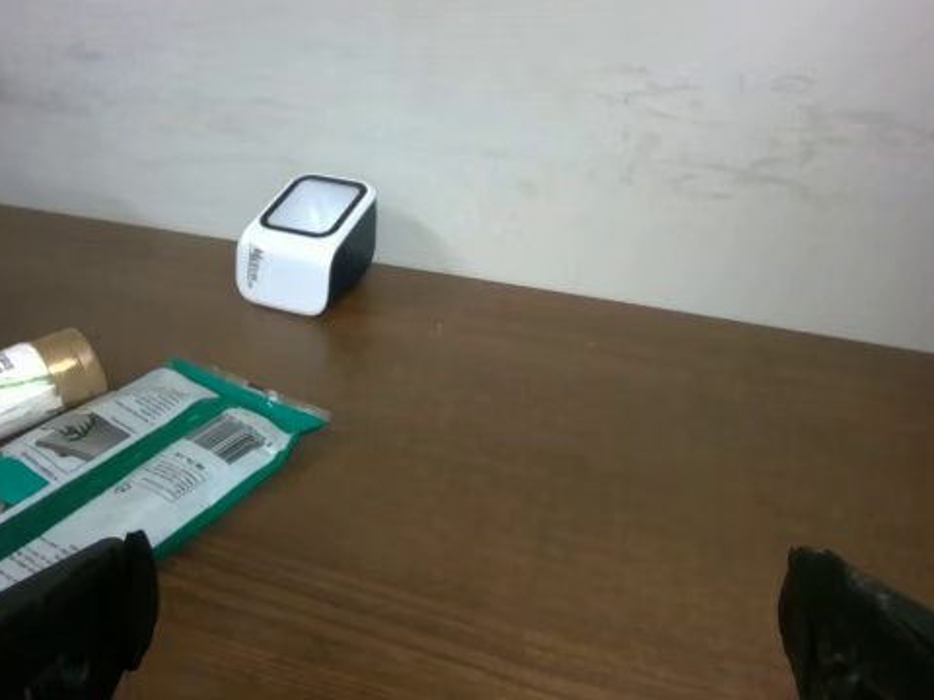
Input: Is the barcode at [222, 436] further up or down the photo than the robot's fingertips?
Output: Up.
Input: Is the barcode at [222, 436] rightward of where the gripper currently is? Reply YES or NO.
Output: NO.
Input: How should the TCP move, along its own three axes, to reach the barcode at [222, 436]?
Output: 13.5 centimetres left, 12.6 centimetres down and 23.6 centimetres forward.
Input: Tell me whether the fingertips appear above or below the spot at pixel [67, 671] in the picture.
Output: Above.
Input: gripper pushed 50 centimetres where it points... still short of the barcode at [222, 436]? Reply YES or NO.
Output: NO.
